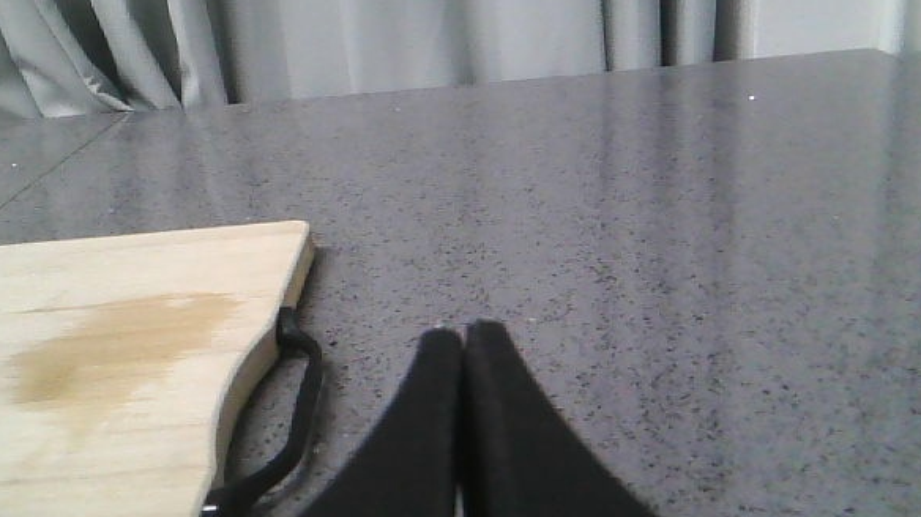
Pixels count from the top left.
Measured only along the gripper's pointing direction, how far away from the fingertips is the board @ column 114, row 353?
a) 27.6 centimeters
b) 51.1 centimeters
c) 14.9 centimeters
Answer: c
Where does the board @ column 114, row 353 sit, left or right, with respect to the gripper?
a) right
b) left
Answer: b
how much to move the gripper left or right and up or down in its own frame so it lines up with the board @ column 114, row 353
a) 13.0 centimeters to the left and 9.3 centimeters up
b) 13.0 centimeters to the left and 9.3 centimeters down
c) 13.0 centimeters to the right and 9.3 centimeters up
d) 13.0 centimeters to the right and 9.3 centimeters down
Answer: b
